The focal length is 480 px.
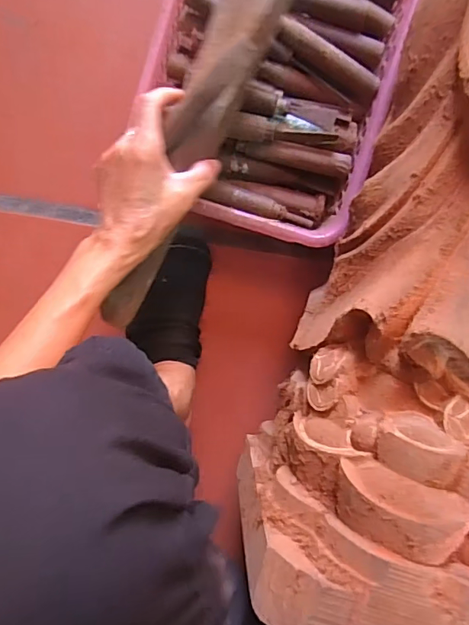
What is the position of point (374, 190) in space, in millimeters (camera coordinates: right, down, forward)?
(108, -95, 380)

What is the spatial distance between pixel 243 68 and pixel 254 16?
0.148ft

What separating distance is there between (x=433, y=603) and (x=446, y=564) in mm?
24

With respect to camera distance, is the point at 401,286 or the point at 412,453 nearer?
the point at 412,453

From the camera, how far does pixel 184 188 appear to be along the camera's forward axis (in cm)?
40.0

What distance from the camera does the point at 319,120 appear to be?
470mm

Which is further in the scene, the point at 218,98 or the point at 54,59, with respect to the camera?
the point at 54,59

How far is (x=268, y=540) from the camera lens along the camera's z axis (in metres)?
0.316

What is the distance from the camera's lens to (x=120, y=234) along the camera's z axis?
15.05 inches

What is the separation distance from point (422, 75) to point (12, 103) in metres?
0.441

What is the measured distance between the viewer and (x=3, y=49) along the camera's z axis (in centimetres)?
53.7

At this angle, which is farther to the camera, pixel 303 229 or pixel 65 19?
pixel 65 19

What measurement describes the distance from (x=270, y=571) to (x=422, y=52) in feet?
1.277

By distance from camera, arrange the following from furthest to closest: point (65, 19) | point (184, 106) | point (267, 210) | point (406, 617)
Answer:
point (65, 19) → point (267, 210) → point (184, 106) → point (406, 617)

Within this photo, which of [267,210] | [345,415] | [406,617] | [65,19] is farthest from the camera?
[65,19]

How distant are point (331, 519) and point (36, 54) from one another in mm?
572

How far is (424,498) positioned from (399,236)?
0.176 metres

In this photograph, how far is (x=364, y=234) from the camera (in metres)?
0.383

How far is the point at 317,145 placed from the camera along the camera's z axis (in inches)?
18.96

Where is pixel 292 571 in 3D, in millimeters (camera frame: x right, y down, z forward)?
(35, 156, 295)

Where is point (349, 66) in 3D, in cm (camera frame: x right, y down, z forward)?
(11.0, -23.7, 46.8)

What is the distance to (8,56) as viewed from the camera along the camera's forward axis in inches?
21.26

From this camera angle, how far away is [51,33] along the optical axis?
55.0cm
